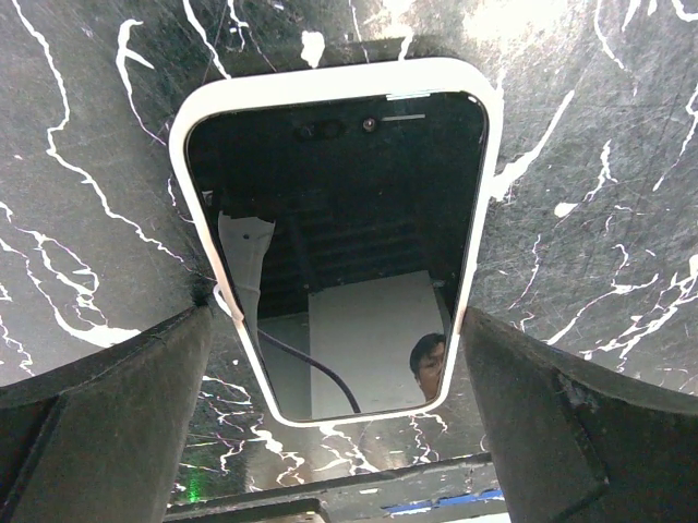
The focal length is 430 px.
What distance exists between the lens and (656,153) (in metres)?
0.12

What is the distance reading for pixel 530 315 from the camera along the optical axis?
17.0 cm

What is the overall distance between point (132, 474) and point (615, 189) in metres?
0.15

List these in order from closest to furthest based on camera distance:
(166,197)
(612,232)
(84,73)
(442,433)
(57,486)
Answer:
(57,486) → (84,73) → (166,197) → (612,232) → (442,433)

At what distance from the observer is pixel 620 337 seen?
0.618ft

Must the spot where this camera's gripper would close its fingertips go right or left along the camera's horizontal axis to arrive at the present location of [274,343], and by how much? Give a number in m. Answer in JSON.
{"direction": "left", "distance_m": 0.022}

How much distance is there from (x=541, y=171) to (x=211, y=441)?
0.652ft

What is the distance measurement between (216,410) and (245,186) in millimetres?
131

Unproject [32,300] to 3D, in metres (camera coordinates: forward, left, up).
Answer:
(0.136, 0.100, -0.011)

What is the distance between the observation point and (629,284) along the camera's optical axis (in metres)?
0.16

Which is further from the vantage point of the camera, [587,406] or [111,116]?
[111,116]

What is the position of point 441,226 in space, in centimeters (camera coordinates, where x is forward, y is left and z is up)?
(12.1, -2.8, 1.1)

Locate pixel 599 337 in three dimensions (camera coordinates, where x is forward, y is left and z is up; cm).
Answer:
(18.7, -11.4, -3.2)

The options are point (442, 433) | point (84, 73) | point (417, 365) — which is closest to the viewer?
point (84, 73)

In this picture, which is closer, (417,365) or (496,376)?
(496,376)

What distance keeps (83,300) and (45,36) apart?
0.08 metres

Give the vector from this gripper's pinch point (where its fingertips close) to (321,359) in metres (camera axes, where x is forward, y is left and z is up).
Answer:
(0.010, 0.005, -0.017)

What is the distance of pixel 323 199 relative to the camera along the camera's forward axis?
0.11 metres

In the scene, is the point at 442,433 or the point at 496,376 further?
the point at 442,433

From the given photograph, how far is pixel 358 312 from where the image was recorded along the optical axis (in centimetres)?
14.3

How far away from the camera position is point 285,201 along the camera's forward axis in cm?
11.0

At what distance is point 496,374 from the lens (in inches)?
4.56

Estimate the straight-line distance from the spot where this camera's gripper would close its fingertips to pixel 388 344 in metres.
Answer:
0.02

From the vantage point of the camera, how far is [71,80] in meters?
0.09

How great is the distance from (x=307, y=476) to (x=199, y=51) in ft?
0.83

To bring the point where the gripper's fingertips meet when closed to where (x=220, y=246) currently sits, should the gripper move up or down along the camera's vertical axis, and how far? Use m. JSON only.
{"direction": "up", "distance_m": 0.023}

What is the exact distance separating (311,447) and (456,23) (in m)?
0.21
